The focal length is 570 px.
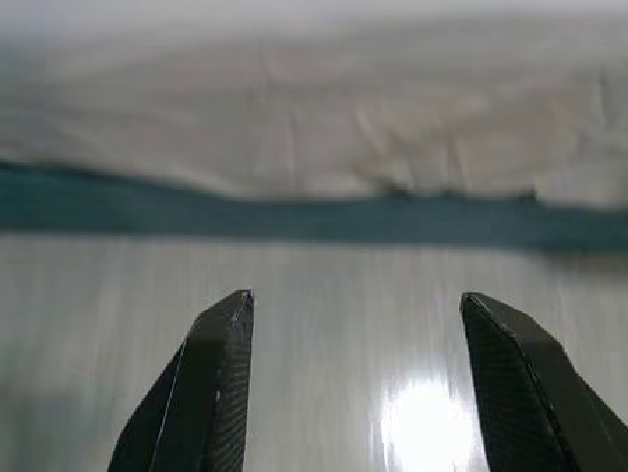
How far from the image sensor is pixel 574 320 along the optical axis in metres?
0.766

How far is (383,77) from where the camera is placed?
419 millimetres

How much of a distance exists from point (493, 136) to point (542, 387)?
1.418 feet

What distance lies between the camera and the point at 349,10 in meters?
0.391

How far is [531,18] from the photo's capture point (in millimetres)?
384

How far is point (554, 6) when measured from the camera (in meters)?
0.381

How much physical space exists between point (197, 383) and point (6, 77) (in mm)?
449

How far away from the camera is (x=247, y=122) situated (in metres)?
0.469

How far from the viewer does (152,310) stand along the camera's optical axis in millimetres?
752

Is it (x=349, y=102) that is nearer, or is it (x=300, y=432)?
(x=349, y=102)

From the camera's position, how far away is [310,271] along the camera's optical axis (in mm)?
768

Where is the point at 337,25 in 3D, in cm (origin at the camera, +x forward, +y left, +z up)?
(39.2, -1.7, 14.8)

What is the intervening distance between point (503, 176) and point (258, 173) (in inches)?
9.24

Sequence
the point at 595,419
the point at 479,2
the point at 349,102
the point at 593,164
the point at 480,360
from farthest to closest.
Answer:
the point at 593,164
the point at 349,102
the point at 479,2
the point at 480,360
the point at 595,419

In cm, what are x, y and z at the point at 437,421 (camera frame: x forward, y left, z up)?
(71.3, -15.9, -23.7)

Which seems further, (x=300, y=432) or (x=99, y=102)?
(x=300, y=432)

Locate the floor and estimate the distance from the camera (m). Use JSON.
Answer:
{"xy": [426, 430], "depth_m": 0.710}

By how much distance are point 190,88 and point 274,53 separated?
0.077 meters
